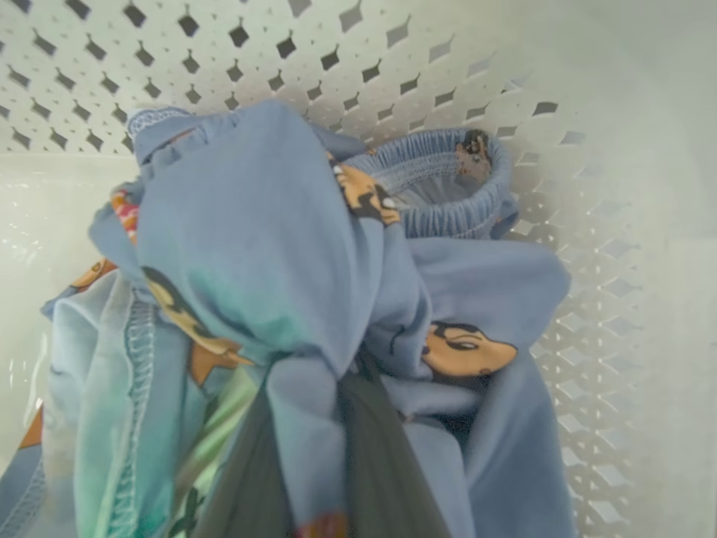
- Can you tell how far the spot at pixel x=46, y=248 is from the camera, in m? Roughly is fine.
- 0.15 m.
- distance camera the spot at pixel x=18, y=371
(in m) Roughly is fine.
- 0.15 m.
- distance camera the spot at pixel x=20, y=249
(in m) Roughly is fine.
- 0.15 m.
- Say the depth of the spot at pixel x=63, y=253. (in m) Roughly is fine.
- 0.15 m.
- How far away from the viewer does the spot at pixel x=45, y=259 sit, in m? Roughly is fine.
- 0.15 m.
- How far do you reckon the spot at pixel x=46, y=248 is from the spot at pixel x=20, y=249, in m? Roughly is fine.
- 0.01 m.
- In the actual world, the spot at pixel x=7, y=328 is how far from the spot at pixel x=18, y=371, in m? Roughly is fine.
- 0.02 m.
